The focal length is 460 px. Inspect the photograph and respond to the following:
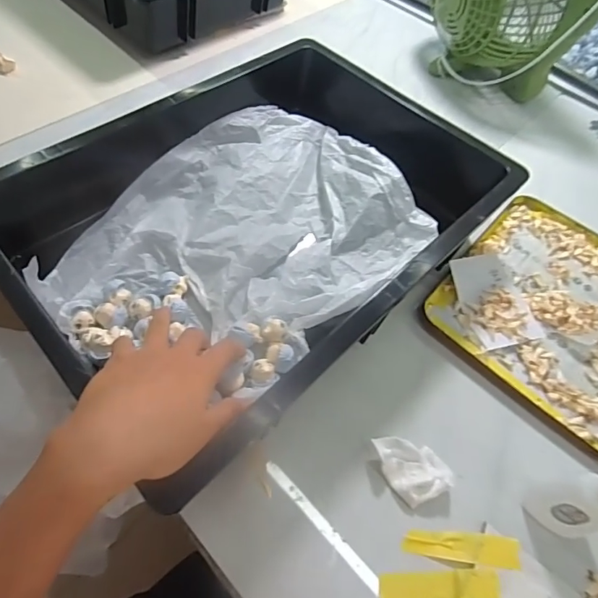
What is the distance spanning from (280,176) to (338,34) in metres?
0.368

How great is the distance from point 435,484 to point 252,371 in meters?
0.164

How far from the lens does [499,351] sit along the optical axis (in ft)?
1.501

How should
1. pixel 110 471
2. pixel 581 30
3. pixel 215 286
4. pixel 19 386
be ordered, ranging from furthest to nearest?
pixel 581 30 > pixel 215 286 > pixel 19 386 > pixel 110 471

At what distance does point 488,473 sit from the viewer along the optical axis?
402mm

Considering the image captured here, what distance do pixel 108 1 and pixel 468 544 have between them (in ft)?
2.439

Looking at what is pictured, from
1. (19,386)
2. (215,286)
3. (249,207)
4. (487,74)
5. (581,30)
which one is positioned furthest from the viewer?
(487,74)

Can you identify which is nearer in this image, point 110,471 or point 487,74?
point 110,471

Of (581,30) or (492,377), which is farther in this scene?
(581,30)

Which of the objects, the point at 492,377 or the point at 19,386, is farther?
the point at 492,377

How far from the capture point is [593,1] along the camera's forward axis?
539 mm

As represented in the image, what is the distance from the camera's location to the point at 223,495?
1.147 feet

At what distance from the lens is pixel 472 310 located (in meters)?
0.472

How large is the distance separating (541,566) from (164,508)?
28.0 centimetres

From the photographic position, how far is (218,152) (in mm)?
508

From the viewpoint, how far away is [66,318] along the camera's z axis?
37.0cm

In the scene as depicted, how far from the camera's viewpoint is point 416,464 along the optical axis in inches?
15.23

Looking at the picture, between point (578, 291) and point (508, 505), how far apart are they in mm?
246

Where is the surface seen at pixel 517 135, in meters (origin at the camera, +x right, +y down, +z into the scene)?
(0.303, -0.232, 0.652)

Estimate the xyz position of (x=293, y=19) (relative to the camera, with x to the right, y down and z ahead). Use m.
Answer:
(-0.011, -0.474, 0.731)

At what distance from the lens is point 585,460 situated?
16.50 inches

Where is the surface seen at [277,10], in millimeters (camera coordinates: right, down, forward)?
(-38, -494, 733)

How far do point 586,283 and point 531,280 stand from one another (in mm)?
61
